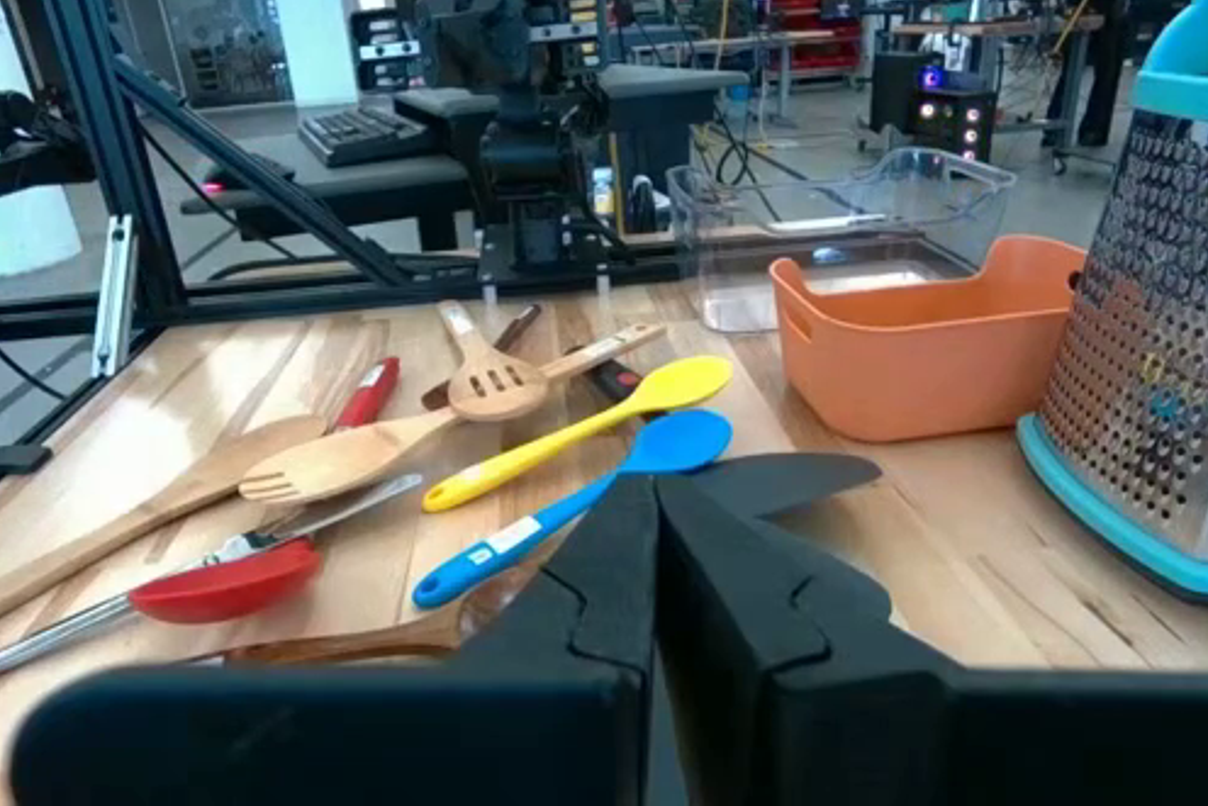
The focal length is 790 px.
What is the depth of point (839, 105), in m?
5.384
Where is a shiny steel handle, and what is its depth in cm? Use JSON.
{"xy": [71, 631], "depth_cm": 35.6}
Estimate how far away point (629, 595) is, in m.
0.069
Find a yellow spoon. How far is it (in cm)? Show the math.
Location: (688, 381)
Edges: (428, 493), (727, 363)
Size in the image = sqrt((727 - 428)**2 + (493 - 363)**2) = 326 px
Real size ~ 19.6 cm
Distance = focal length * real size / size in the image = 790 * 19.6 / 326 = 47.5 cm
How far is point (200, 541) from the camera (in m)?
0.423
